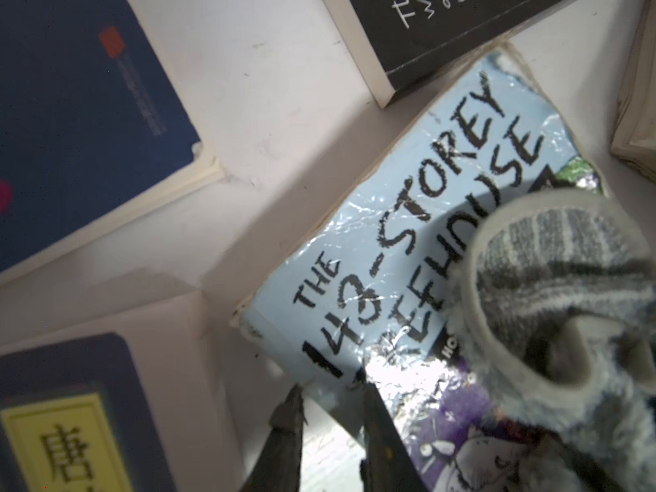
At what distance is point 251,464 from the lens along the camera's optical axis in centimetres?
10.7

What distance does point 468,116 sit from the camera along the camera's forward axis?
3.80 inches

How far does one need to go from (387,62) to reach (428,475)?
14.2cm

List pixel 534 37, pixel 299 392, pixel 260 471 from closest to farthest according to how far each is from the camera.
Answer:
1. pixel 260 471
2. pixel 299 392
3. pixel 534 37

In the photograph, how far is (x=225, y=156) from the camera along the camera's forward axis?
0.346ft

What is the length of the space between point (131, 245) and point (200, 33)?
79 mm

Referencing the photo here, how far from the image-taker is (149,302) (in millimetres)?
100

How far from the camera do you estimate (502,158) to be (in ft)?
0.318

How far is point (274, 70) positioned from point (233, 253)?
0.231ft

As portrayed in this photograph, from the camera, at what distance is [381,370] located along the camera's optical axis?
0.296ft

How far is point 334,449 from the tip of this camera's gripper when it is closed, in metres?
0.035

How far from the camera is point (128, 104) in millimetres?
80

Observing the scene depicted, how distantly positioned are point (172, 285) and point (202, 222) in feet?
0.078

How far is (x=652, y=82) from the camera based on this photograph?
0.439 feet

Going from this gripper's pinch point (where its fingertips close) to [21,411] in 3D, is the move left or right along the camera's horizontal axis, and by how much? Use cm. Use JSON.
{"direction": "left", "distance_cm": 7.5}

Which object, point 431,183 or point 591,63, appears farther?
point 591,63

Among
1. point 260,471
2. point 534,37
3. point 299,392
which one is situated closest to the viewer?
point 260,471

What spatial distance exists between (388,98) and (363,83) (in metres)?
0.014

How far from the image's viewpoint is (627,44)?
0.494ft

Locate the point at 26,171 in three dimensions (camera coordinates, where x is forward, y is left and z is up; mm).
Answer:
(81, 88, 20)

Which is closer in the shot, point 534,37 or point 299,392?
point 299,392

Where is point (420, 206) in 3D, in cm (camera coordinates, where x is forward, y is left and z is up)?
(9.3, -3.1, 1.3)

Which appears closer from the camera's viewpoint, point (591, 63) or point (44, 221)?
point (44, 221)

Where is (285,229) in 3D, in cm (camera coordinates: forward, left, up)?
(11.0, 1.7, 0.6)

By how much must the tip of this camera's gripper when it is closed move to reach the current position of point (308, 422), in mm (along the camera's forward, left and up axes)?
(16, 9, -18)

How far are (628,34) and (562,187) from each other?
13.4cm

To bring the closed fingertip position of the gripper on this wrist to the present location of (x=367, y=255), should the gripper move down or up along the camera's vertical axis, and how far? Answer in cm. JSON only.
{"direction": "up", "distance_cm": 4.6}
